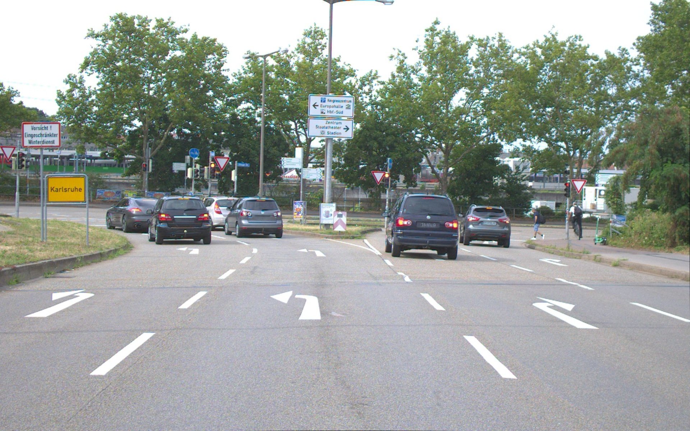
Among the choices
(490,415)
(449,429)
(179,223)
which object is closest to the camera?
(449,429)

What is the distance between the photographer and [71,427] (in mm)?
7738

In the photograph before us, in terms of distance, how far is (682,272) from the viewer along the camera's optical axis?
2851 cm

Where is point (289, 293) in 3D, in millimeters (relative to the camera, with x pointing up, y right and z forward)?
(-1231, -796, 18520)

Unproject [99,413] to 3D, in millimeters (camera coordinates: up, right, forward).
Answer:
(-1349, -1631, 8264)

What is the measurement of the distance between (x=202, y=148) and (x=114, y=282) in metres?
54.9

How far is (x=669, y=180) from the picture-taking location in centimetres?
4391

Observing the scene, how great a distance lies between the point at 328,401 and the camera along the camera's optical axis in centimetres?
880

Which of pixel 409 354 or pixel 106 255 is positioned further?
pixel 106 255

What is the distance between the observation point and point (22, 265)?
784 inches

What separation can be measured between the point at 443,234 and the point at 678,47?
51.2 m

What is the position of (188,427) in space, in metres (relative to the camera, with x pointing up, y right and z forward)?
(-1.36, -0.98, 7.83)

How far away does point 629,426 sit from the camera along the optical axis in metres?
8.16

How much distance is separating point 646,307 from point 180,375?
32.8 ft

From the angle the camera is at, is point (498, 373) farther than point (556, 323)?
No

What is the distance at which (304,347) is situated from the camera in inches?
464

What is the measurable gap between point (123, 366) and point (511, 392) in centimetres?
330

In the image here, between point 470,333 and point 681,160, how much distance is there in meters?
30.6

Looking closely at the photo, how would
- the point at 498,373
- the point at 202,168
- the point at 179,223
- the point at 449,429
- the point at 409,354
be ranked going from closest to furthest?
the point at 449,429 < the point at 498,373 < the point at 409,354 < the point at 179,223 < the point at 202,168

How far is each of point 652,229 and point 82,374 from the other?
4117 cm

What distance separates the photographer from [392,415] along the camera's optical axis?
8265mm

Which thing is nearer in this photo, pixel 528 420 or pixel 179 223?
pixel 528 420

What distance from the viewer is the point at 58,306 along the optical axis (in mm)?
15740
